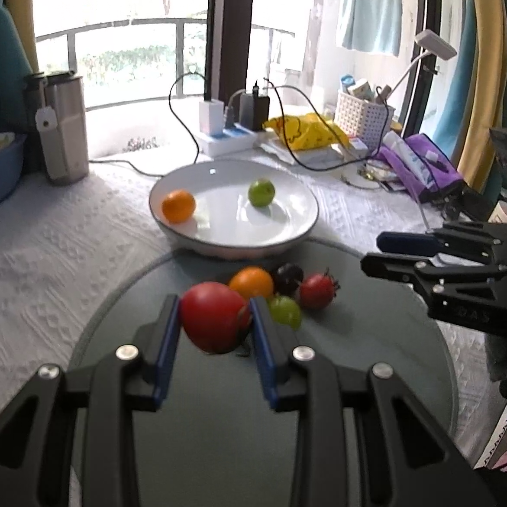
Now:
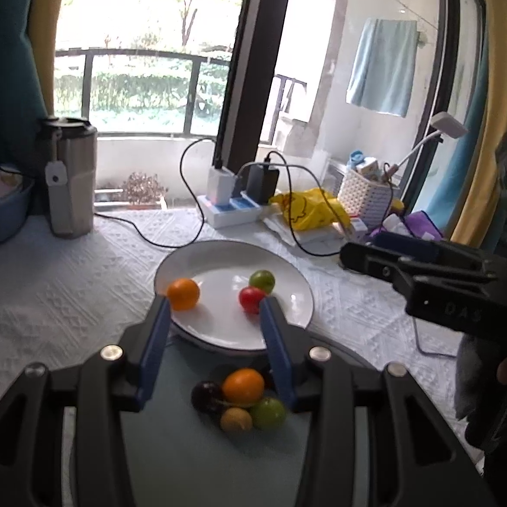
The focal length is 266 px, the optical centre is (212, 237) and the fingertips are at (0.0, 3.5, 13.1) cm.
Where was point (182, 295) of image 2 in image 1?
[177, 204]
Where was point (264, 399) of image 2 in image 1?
[274, 296]
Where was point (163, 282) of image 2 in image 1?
[158, 198]
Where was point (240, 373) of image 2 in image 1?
[245, 271]
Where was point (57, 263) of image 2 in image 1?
[55, 206]
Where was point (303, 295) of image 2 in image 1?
[306, 199]
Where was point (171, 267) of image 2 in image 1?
[165, 186]
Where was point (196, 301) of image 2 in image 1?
[193, 210]
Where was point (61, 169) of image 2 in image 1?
[50, 113]
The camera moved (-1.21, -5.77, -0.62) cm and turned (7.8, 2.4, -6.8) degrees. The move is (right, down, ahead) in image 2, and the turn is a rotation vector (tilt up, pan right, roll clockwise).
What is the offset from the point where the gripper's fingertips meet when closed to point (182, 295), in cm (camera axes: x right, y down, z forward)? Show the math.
In image 1: (177, 204)
Lens distortion: small
Without the rotation = (177, 204) rotated by (-7.8, -2.4, 6.8) degrees = (168, 236)
Disparity in y = 236 - 295 = -59 px
Pixels from centre = 236 - 237 = -1 px
Depth = (focal length × move down - pixels from centre × move ahead) / disparity = (266 × (-5.77) - (-1) × (-0.62)) / (-59) = (-1534.82 - 0.62) / (-59) = -1535.44 / (-59) = 26.0 cm
Right of the camera ≈ -2.9 cm
Down from the camera ≈ 5.8 cm
From the fingertips = (right, down, depth) - fingertips = (-2.9, 5.8, 26.0) - (0.0, 3.5, 13.1) = (-2.9, 2.3, 12.9) cm
Between the fingers? no
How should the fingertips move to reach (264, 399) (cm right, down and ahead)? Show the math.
In image 1: (274, 296)
Lens distortion: too large to triangulate
Depth ≈ 18.1 cm
Right of the camera ≈ 4.1 cm
Down from the camera ≈ 13.0 cm
From the fingertips = (right, down, depth) - fingertips = (4.1, 13.0, 18.1) - (0.0, 3.5, 13.1) = (4.1, 9.5, 5.0) cm
Between the fingers? no
